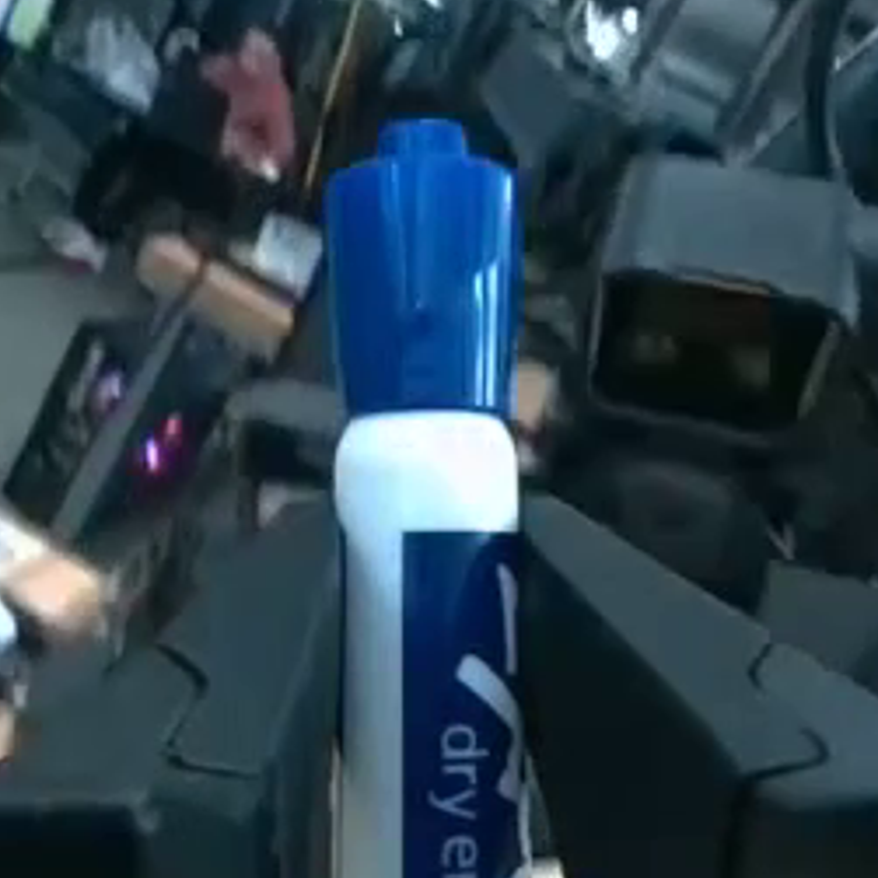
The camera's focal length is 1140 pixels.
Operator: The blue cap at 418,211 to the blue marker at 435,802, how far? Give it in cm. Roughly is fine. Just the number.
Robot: 5
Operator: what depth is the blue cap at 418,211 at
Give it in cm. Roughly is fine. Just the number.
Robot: 10
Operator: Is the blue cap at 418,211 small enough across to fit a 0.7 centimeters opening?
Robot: no
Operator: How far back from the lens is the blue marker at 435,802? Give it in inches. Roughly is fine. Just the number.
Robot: 4
